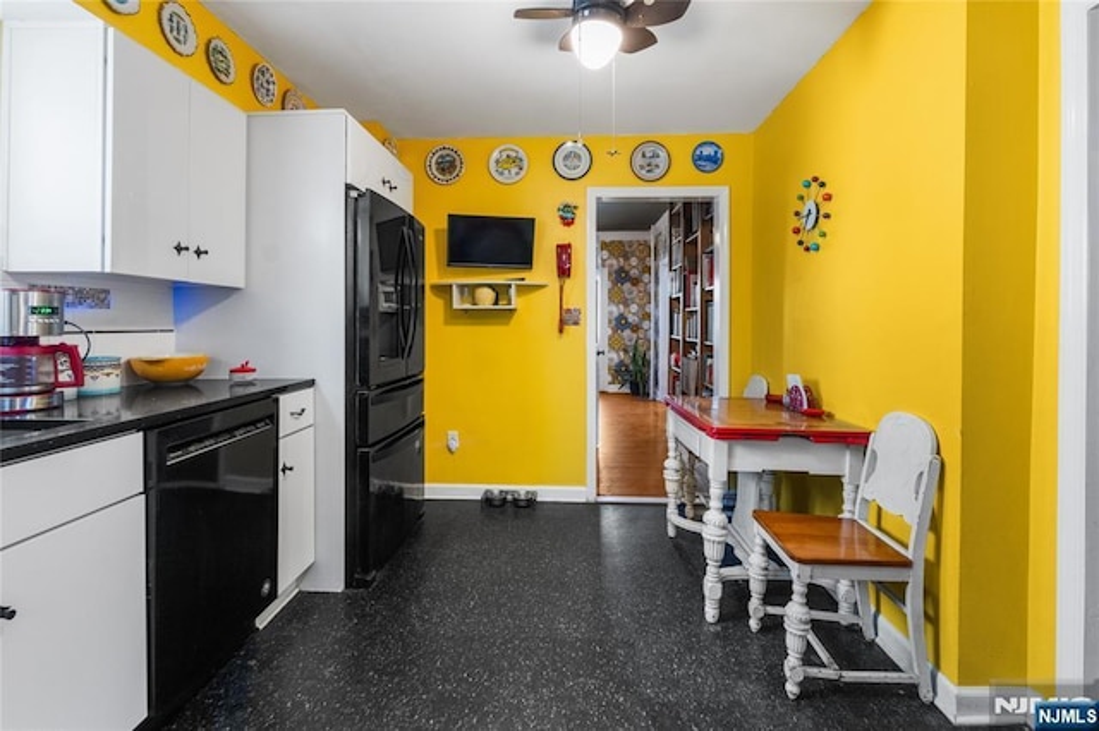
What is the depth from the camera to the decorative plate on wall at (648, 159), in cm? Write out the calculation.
Opposite edges: (650, 140), (650, 182)
Actual span across the line of sight ≈ 28.2 cm
Apparent span = 182 − 140 = 42 px
Focal length ≈ 540 px
Depth = focal length × actual span / apparent span = 540 × 28.2 / 42 = 362.6 cm
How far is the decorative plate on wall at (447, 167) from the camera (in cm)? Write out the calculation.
Opposite edges: (444, 144), (444, 185)
Actual span across the line of sight ≈ 28.2 cm
Apparent span = 185 − 144 = 41 px
Depth = focal length × actual span / apparent span = 540 × 28.2 / 41 = 371.4 cm
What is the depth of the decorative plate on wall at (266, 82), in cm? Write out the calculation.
Opposite edges: (262, 62), (268, 107)
Actual span across the line of sight ≈ 22.3 cm
Apparent span = √((268 − 262)² + (107 − 62)²) = 45 px
Depth = focal length × actual span / apparent span = 540 × 22.3 / 45 = 267.6 cm
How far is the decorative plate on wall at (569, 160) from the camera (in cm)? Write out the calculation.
Opposite edges: (572, 140), (573, 181)
Actual span across the line of sight ≈ 27.9 cm
Apparent span = √((573 − 572)² + (181 − 140)²) = 41 px
Depth = focal length × actual span / apparent span = 540 × 27.9 / 41 = 367.5 cm
